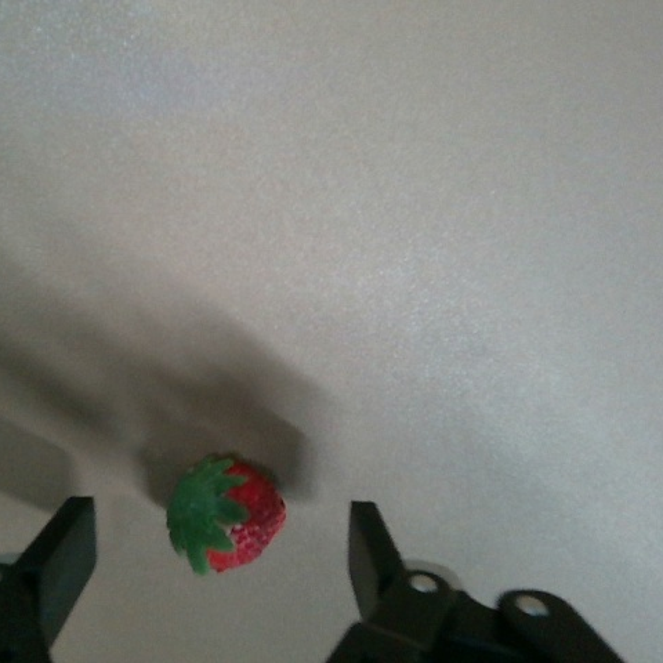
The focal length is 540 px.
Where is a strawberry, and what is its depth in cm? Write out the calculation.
Location: (225, 517)
Edge pixels: (178, 552), (265, 476)
Apparent span = sqrt((265 - 178)**2 + (552 - 476)**2) = 116 px
Actual span ~ 3.4 cm
Depth = focal length * actual span / apparent span = 540 * 3.4 / 116 = 15.8 cm
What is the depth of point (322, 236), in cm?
14.7
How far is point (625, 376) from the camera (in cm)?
17.0
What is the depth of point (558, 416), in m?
0.17
